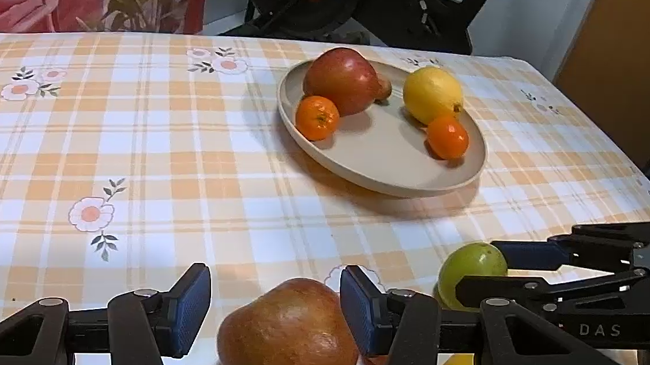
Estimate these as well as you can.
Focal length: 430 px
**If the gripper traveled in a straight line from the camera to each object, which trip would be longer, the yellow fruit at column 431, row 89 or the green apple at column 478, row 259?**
The yellow fruit

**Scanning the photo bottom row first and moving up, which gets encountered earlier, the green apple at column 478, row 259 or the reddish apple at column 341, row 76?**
The green apple

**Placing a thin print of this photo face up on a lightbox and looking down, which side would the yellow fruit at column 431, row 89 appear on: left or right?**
Right

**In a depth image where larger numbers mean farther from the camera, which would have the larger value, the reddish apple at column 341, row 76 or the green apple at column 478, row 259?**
The reddish apple

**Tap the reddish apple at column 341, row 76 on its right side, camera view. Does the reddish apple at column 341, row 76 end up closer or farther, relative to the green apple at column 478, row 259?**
Farther

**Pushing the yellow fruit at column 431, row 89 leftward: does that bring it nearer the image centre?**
Yes

